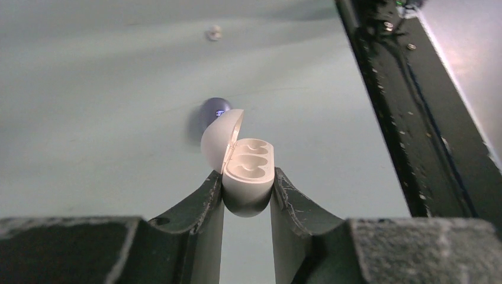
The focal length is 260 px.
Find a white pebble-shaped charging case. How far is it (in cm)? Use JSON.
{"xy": [239, 158], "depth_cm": 12.7}
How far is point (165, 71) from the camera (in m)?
0.43
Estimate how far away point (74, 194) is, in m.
0.35
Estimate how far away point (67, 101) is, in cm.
41.1
